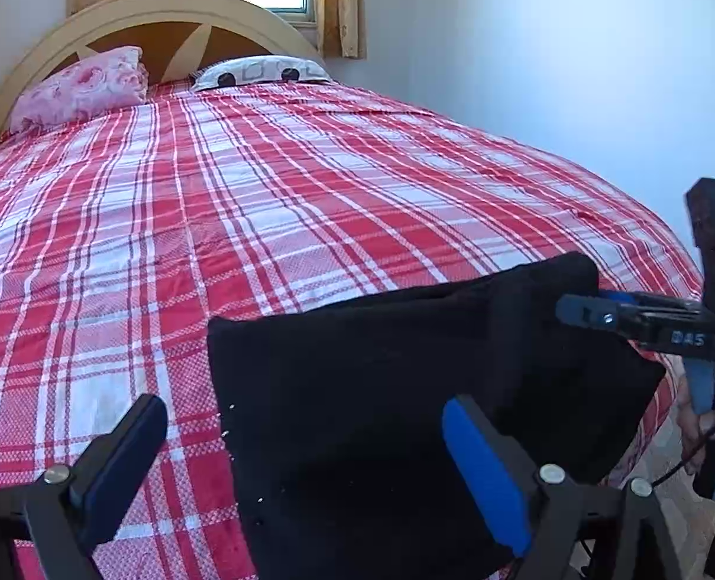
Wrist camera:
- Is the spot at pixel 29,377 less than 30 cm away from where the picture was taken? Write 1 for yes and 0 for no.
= 1
